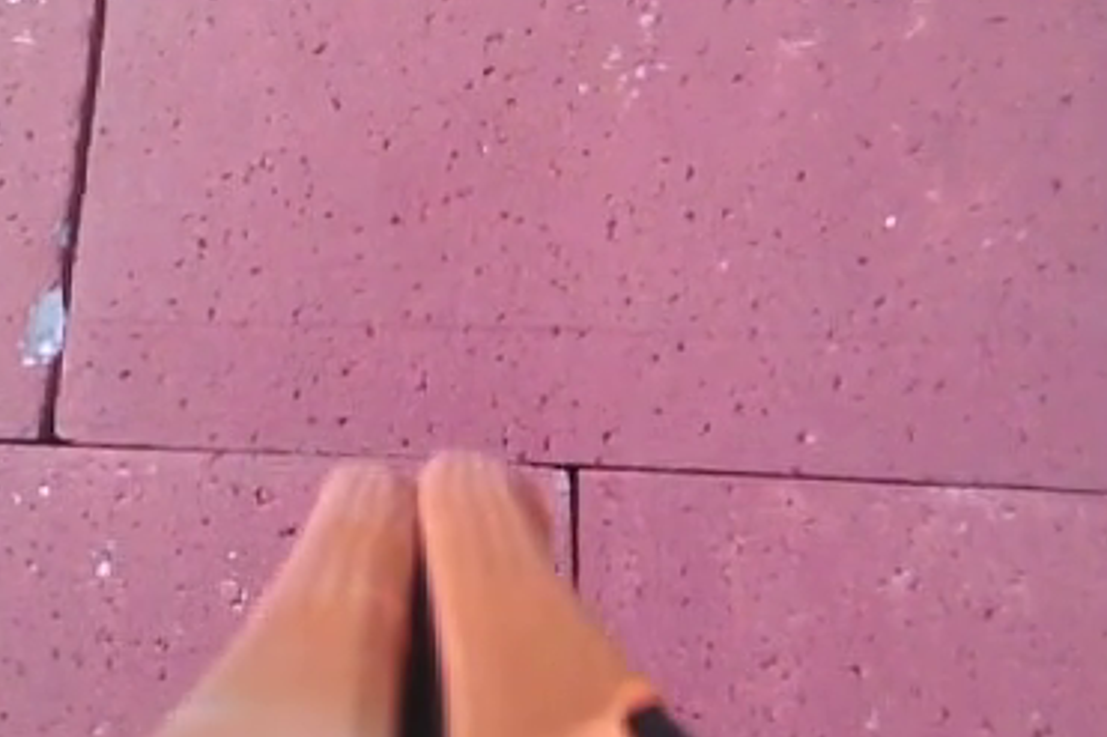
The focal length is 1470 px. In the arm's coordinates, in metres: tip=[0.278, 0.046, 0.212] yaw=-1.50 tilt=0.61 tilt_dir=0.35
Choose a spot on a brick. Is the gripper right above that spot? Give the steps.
Brick: at (816, 204)
Going straight down, the gripper lands at: (580, 545)
Error right in the picture ≈ 0.050 m
Error up in the picture ≈ 0.070 m
Picture right, in the arm's axes = (cos(yaw), sin(yaw)) = (cos(-1.50), sin(-1.50)) = (0.071, -0.997)
Picture up, in the arm's axes = (-sin(yaw), cos(yaw)) = (0.997, 0.071)
Move = error right · picture right + error up · picture up = 0.050 · (0.071, -0.997) + 0.070 · (0.997, 0.071) = (0.073, -0.045) m
Goal = tip + move = (0.278, 0.046) + (0.073, -0.045) = (0.351, 0.001) m
Length of the move = √(0.073² + (-0.045)²) = 0.086 m
Lined up (within 0.02 m)? 0.086 ≥ 0.02, so no
